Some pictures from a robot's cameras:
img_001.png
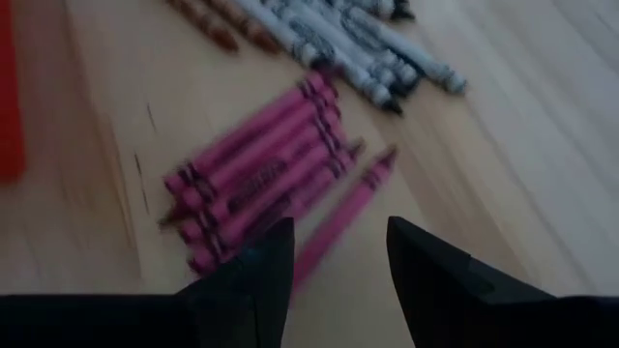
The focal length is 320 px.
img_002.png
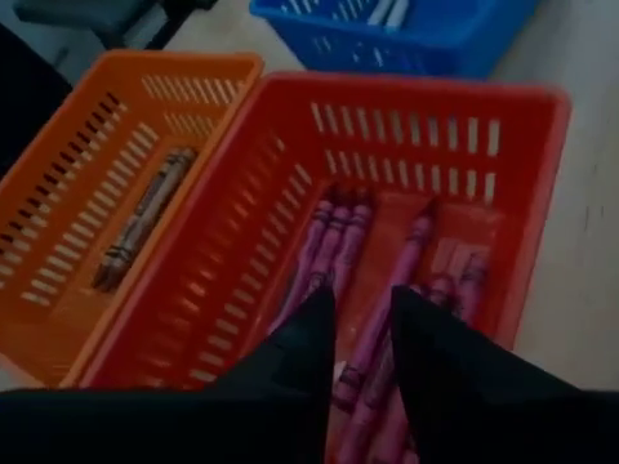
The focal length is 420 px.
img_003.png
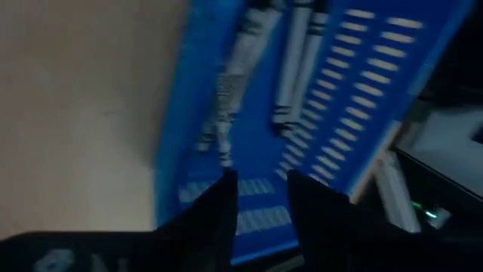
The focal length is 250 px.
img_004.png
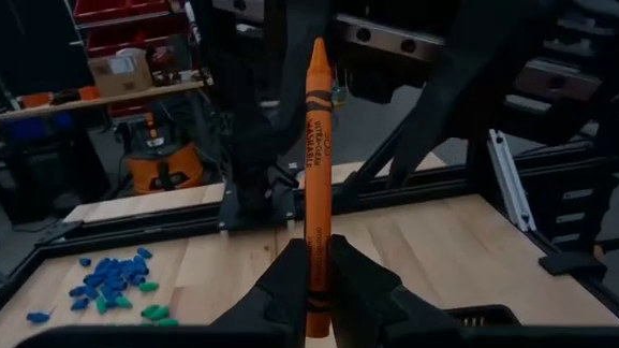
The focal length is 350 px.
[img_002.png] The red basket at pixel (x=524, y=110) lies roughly 7.8 centimeters from the fingertips.
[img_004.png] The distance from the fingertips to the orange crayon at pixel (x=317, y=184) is 2.3 centimeters.
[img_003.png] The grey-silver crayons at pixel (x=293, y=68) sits 7.4 centimeters from the gripper's fingertips.
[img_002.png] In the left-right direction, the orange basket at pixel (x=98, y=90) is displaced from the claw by 13.1 centimeters to the left.
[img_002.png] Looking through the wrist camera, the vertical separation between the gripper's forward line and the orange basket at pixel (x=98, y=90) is 5.0 centimeters up.
